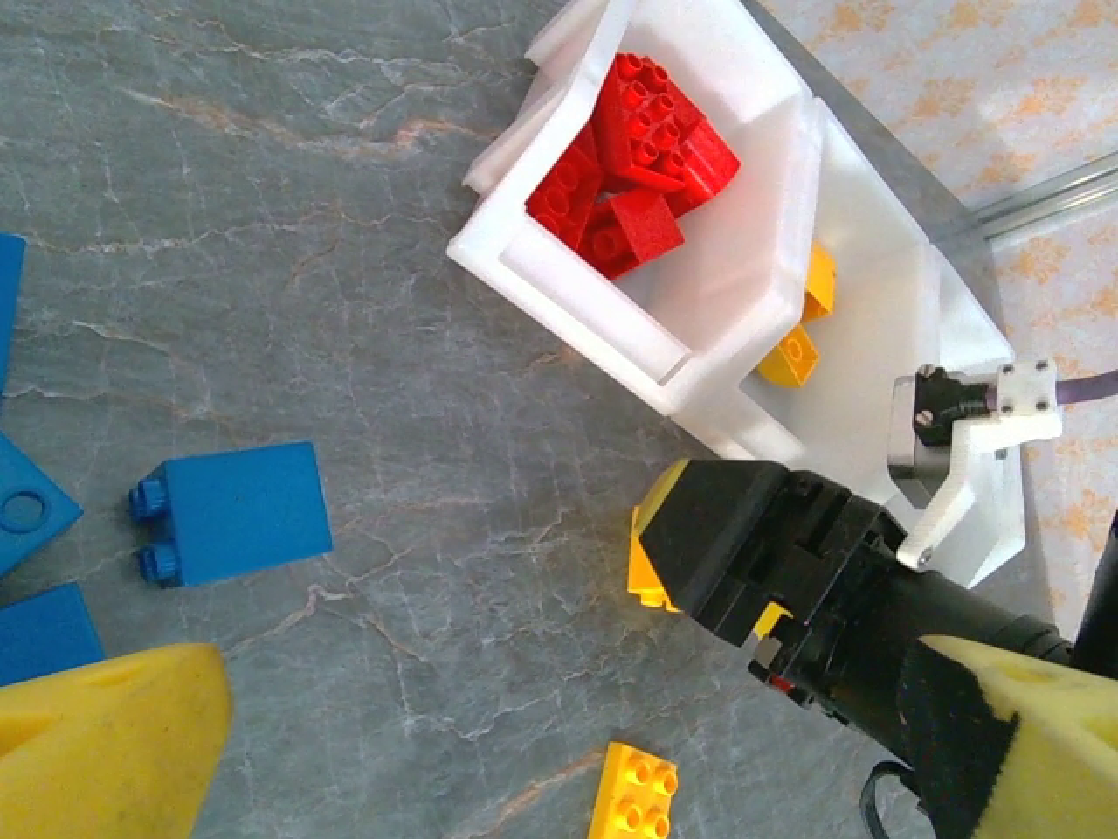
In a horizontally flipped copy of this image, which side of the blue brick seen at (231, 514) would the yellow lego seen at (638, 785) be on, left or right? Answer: left
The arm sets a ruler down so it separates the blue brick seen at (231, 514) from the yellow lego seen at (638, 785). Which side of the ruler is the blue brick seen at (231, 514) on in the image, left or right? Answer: left
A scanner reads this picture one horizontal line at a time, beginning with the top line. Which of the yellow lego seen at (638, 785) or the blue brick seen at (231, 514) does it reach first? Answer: the blue brick
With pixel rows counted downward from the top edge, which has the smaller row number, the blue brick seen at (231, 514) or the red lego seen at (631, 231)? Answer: the red lego
